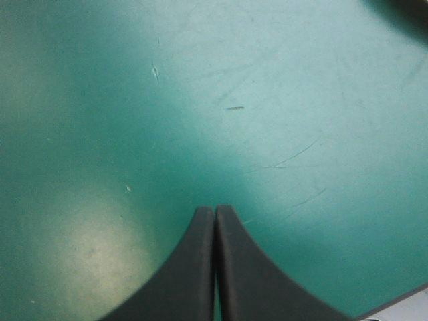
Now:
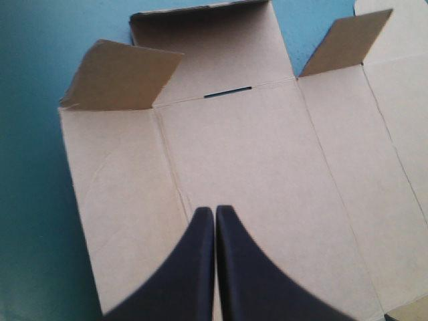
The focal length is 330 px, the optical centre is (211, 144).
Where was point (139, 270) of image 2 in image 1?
out of view
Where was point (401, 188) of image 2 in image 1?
out of view
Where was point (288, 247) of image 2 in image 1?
out of view
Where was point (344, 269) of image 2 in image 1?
out of view
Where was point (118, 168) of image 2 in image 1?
out of view
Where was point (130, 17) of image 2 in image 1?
out of view
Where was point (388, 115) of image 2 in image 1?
out of view
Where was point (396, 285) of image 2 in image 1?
out of view
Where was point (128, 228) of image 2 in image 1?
out of view
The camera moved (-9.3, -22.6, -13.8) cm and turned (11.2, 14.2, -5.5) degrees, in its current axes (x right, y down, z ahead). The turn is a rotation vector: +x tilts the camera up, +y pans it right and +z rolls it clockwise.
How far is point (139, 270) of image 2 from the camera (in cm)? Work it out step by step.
Same point in image 1: out of view, so can't triangulate
Depth by eye ~ 32.2 cm
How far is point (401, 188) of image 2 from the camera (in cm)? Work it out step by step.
Same point in image 1: out of view, so can't triangulate
Depth by eye ~ 40.8 cm
